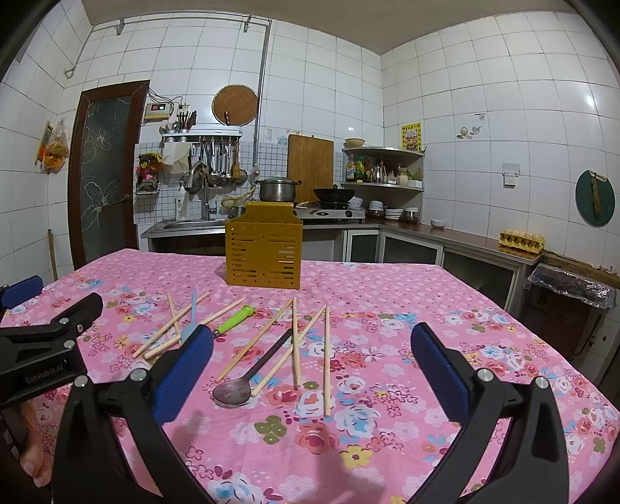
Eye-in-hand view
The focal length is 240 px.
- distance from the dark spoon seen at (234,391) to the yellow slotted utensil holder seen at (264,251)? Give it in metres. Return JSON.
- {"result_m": 0.293}
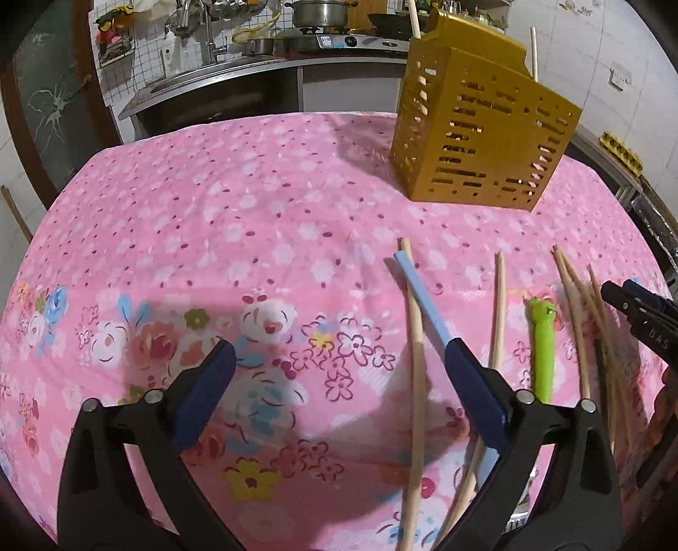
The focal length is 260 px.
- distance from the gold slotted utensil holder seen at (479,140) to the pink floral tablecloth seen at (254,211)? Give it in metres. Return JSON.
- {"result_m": 0.179}
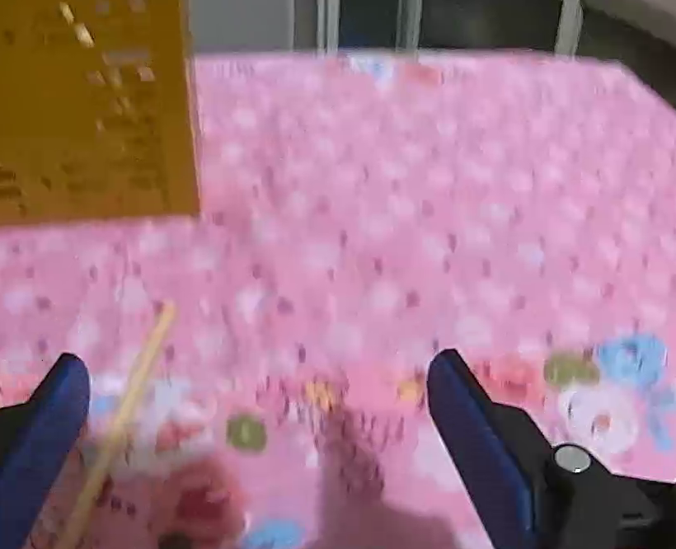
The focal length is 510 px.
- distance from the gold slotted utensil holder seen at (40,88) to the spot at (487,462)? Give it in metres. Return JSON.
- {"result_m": 0.206}
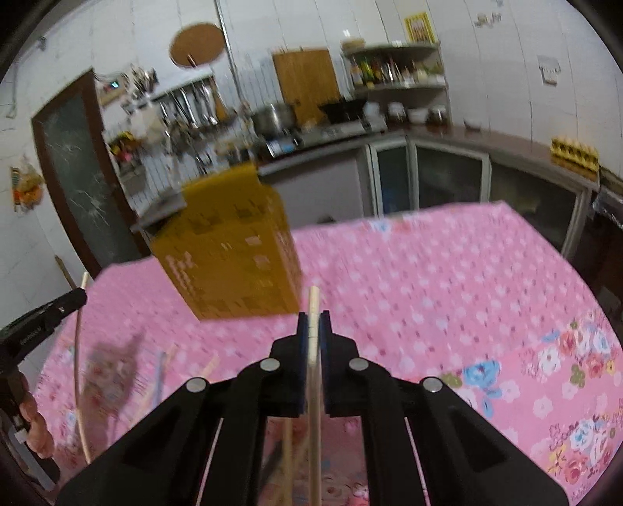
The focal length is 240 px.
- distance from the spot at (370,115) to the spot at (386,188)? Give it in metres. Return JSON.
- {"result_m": 0.565}
